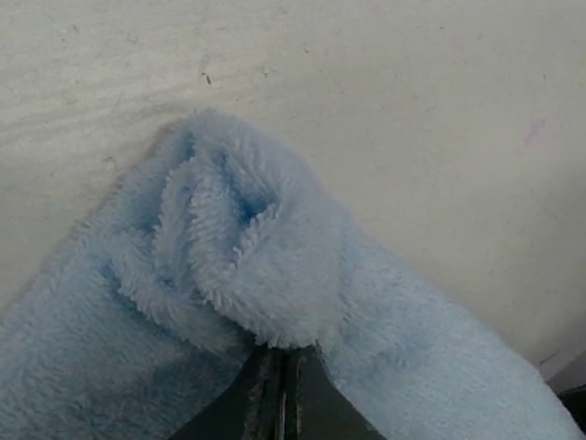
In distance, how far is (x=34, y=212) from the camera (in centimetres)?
13.8

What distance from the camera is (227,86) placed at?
0.518 feet

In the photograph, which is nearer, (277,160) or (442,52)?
(277,160)

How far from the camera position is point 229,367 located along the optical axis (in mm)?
152

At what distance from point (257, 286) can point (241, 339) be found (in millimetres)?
19

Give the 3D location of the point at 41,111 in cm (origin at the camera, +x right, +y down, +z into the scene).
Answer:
(-5.6, -2.4, 13.8)

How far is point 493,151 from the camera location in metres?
0.201

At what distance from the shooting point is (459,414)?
157mm

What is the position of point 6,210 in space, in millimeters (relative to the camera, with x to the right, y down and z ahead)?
(-62, -2, 136)

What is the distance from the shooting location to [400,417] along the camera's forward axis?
15.3 cm

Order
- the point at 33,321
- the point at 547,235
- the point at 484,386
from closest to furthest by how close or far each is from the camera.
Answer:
the point at 33,321
the point at 484,386
the point at 547,235

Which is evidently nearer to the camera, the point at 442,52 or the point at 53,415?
the point at 53,415

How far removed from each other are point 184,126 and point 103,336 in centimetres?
5.3

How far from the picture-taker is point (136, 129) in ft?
0.485

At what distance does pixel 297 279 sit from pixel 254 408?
47mm

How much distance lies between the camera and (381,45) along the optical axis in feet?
0.587

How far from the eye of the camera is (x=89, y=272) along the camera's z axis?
140mm

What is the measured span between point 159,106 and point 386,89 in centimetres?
6.8

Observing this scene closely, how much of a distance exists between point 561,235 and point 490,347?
7.8 cm

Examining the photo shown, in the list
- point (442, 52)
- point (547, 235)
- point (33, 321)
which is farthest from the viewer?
point (547, 235)

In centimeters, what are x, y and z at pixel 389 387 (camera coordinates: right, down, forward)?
(2.5, 4.3, 15.2)

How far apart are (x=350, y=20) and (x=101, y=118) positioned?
0.248ft

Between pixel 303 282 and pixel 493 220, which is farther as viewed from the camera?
pixel 493 220
